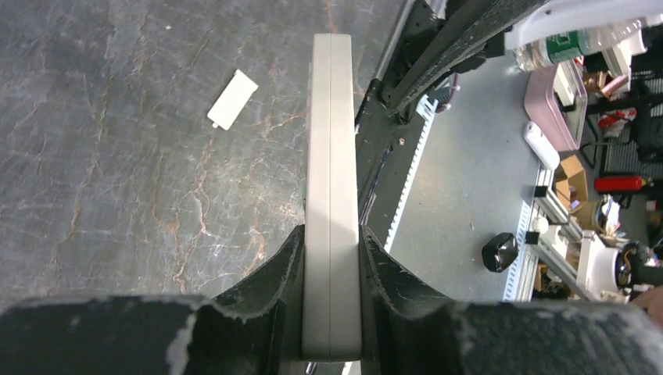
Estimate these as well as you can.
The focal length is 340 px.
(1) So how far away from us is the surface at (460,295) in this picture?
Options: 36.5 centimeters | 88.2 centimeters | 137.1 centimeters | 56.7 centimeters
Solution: 56.7 centimeters
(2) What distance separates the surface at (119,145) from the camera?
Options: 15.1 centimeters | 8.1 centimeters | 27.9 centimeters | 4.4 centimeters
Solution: 27.9 centimeters
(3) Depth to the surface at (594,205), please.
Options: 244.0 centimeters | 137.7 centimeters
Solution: 244.0 centimeters
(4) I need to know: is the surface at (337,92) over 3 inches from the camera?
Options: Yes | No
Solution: Yes
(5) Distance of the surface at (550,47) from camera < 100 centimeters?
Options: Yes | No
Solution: Yes
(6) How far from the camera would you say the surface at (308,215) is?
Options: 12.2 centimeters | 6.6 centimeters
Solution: 12.2 centimeters
